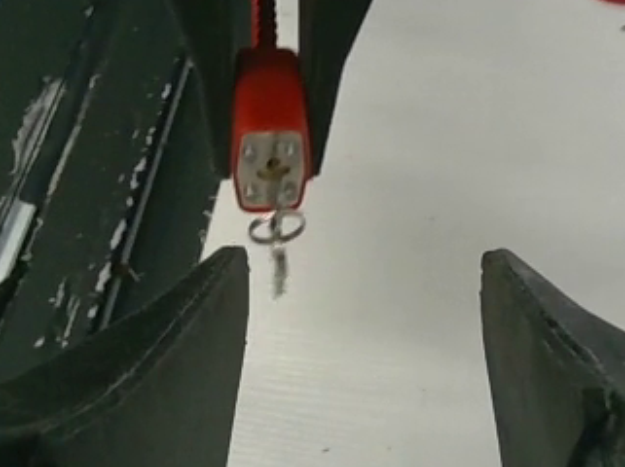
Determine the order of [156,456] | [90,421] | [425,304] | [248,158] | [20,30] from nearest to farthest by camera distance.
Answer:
[90,421] → [156,456] → [248,158] → [425,304] → [20,30]

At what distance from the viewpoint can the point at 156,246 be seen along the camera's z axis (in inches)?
16.35

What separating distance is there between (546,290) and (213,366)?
54 millimetres

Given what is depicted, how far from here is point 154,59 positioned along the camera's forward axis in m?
0.452

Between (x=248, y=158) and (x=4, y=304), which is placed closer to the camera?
(x=248, y=158)

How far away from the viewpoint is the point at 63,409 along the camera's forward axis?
0.247 ft

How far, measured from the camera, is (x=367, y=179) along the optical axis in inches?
16.28

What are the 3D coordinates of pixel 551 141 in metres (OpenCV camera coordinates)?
(0.136, -0.052, 0.421)

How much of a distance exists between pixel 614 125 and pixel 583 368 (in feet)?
1.228

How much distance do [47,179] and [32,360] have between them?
99 millimetres

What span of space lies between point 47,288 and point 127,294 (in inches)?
1.52

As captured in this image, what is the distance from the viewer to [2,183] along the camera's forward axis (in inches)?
16.25

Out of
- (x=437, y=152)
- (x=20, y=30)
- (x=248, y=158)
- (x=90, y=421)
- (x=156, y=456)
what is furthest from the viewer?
(x=20, y=30)

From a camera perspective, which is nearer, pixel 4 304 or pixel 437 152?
pixel 4 304

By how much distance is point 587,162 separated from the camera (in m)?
0.414

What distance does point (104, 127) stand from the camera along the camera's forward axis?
0.431 m

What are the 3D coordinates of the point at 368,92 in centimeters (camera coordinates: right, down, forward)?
(3.3, -8.2, 43.9)

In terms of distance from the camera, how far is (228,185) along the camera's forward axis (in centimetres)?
41.5

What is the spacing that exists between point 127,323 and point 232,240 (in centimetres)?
29.7

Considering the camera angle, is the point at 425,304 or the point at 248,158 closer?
the point at 248,158

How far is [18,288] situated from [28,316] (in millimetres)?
16

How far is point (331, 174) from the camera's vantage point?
16.37 inches

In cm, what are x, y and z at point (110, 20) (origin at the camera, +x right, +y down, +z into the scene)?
(-12.3, -13.0, 46.3)
